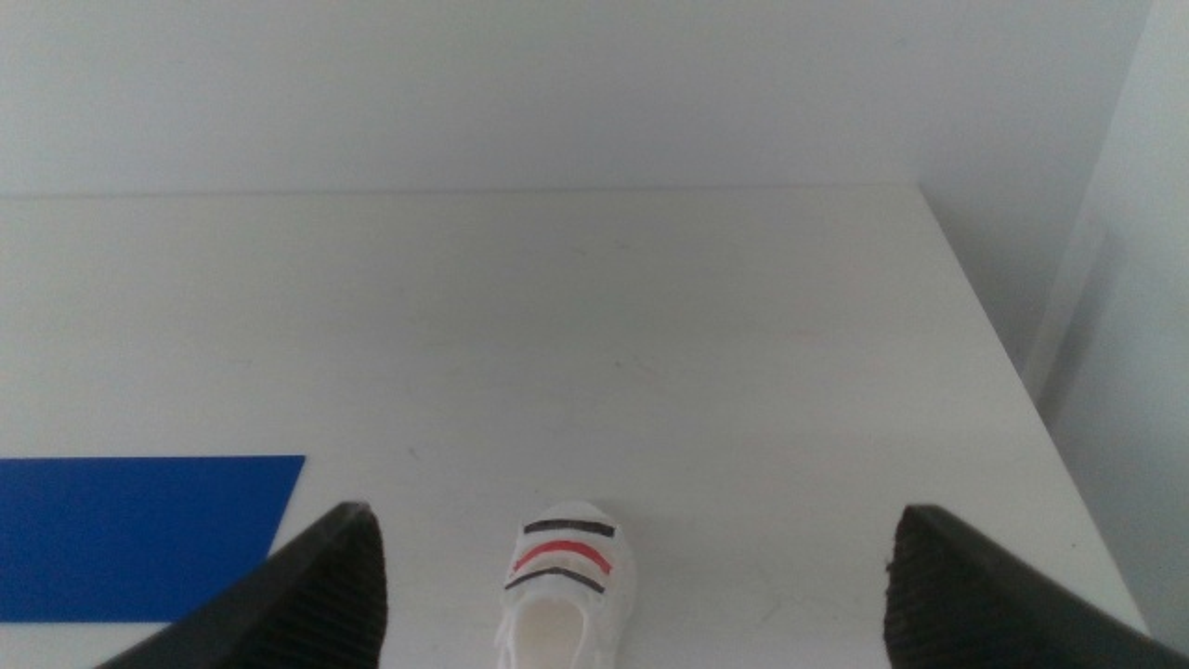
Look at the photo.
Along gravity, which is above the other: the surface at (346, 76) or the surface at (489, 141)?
the surface at (346, 76)

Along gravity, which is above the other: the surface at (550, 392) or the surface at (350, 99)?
the surface at (350, 99)

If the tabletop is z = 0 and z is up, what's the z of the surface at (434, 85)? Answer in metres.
approximately 0.083 meters

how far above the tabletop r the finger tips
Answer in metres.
approximately 0.230 meters

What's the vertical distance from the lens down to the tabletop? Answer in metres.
approximately 0.329 meters

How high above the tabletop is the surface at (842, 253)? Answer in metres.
approximately 0.000 meters

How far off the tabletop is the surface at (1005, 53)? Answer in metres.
approximately 0.103 meters

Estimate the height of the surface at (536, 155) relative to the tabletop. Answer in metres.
approximately 0.027 meters

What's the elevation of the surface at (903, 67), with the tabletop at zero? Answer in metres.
approximately 0.093 meters

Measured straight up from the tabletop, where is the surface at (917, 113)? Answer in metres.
approximately 0.058 meters

